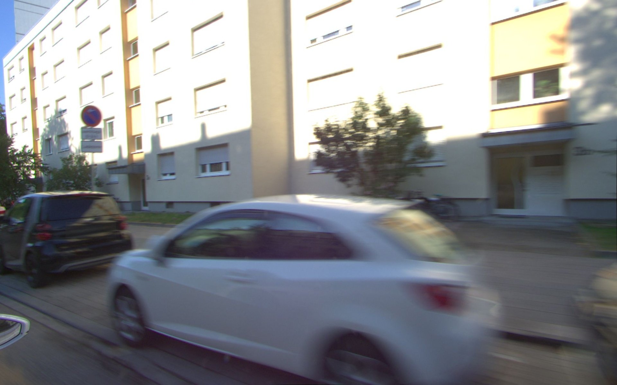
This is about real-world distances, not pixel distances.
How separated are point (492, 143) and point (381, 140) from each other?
10.5 feet

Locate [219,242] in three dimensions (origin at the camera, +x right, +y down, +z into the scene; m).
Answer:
(-0.92, 0.44, 3.24)

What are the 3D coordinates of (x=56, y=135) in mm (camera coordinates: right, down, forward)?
(-21301, -5114, 26624)

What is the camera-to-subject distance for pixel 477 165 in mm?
10576

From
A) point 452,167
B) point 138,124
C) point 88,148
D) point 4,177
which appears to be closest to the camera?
point 88,148

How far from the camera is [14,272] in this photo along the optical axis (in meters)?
6.29

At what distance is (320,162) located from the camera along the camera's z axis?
10069 millimetres

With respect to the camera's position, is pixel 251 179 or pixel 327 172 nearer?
pixel 327 172

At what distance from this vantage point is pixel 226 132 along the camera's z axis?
1407 centimetres

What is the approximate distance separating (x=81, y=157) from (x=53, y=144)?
11.5 m

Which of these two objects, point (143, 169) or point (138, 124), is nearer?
point (143, 169)

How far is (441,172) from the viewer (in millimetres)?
11230

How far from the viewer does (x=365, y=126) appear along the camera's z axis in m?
9.59

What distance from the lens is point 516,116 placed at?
400 inches

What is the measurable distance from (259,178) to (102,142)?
598cm

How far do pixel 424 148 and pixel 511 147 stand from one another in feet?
9.47

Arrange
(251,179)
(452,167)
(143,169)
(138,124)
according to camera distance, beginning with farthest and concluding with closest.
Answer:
(138,124) > (143,169) > (251,179) > (452,167)

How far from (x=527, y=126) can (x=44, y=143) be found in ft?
119

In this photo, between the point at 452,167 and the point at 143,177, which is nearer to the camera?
the point at 452,167

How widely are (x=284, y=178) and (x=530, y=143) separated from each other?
953cm

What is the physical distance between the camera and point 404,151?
987 centimetres

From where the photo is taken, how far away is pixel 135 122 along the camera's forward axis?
63.8ft

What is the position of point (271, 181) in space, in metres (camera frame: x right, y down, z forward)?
(-1.69, -0.75, 14.16)
